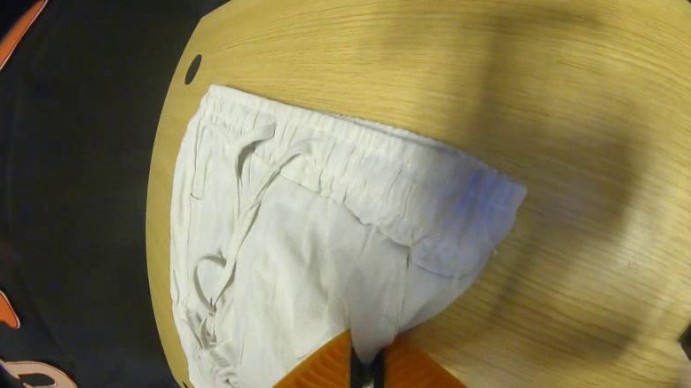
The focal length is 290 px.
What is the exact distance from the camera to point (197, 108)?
311 millimetres

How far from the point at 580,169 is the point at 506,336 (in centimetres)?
8.4

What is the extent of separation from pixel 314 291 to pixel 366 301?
3.4cm

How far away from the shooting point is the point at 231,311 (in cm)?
20.7

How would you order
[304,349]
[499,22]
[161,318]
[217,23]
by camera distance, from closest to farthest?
1. [499,22]
2. [304,349]
3. [217,23]
4. [161,318]

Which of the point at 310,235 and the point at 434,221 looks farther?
the point at 310,235

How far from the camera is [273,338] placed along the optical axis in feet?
0.548

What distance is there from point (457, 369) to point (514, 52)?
17.1 cm

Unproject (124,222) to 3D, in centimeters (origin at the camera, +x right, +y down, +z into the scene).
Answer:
(-45.7, 5.7, 45.1)

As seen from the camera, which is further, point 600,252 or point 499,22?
point 499,22

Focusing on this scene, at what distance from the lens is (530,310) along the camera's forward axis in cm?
8.8

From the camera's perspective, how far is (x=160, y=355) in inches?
21.55

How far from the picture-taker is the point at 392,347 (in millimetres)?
108

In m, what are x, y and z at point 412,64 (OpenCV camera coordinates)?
(0.034, -0.077, 0.130)

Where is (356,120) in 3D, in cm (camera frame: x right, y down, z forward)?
(0.5, -4.4, 14.5)

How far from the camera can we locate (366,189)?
0.433 feet

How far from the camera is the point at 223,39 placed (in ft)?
0.995

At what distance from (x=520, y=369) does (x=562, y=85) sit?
0.142 m

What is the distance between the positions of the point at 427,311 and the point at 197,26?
64.4 cm

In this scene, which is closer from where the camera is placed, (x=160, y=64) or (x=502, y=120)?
(x=502, y=120)

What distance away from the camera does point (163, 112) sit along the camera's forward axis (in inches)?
17.28

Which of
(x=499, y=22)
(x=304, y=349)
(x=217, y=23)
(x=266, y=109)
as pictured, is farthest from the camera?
(x=217, y=23)
